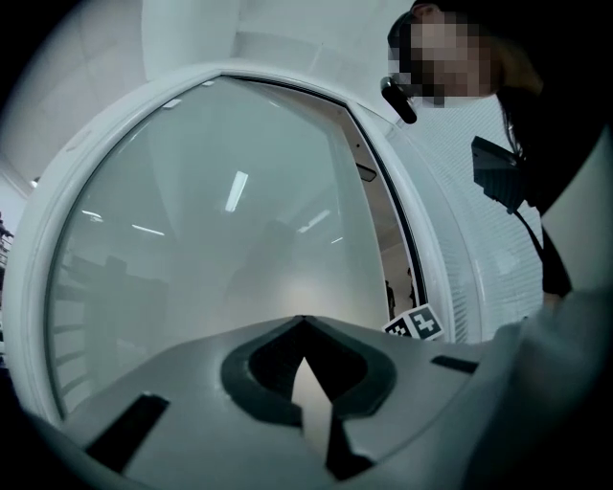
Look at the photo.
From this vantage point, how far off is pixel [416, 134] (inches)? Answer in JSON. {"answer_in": 28.2}
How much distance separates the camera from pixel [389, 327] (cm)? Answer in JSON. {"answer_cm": 24.4}
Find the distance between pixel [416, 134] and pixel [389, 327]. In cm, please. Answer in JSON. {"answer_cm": 120.7}
